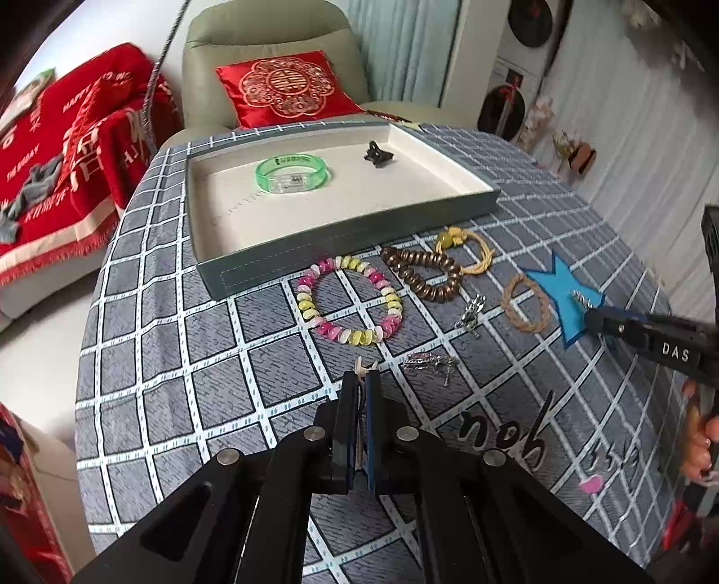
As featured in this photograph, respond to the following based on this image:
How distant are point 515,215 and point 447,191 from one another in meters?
0.09

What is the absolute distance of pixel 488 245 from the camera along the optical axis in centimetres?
24.1

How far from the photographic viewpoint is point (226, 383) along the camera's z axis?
0.457 ft

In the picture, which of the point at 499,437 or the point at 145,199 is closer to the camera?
the point at 499,437

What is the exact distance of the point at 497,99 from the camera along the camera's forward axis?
117.2 centimetres

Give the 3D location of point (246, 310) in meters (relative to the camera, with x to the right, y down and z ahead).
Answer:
(-0.076, 0.002, 0.169)

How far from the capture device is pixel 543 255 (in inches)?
9.85

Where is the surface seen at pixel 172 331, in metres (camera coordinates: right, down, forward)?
(-0.126, 0.016, 0.153)

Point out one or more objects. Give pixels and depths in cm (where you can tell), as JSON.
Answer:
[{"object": "grey jewelry tray", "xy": [351, 234], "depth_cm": 19.0}, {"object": "green bangle", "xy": [295, 173]}, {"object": "brown bead bracelet", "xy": [423, 272]}, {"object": "red cushion", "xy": [288, 88], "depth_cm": 64.8}, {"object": "braided ring", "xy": [526, 303]}, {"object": "checked grey cloth", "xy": [225, 360], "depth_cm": 14.7}]

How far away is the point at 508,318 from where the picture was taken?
0.19m

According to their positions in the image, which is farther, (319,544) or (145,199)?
(145,199)

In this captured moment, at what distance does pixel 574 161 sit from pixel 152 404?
2.30 m

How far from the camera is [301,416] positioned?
0.440 feet

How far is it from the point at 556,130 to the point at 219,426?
8.041 feet

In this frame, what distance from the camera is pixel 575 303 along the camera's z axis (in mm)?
214

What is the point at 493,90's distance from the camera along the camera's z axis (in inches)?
44.98

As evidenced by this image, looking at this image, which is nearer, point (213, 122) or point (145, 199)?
point (145, 199)

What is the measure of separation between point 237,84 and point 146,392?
947 millimetres
